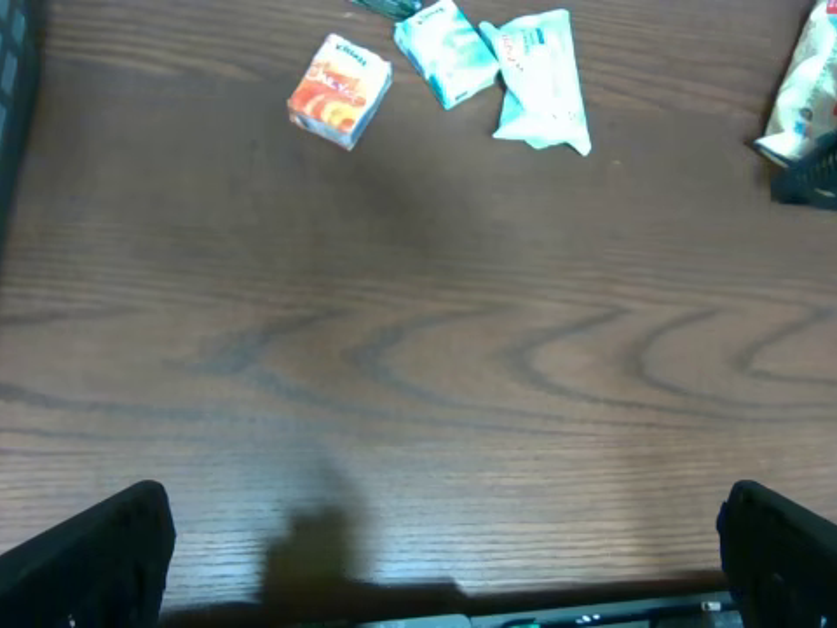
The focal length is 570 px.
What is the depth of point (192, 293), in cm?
39.4
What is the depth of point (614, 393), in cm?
43.6
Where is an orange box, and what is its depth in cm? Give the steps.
Pixel: (349, 77)
Edge pixels: (316, 132), (365, 49)
Size in the image = √((365 − 316)² + (132 − 49)²) = 96 px
Actual size ≈ 7.5 cm
Distance = focal length × actual size / size in the image = 570 × 7.5 / 96 = 44.5 cm
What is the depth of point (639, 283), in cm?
46.0
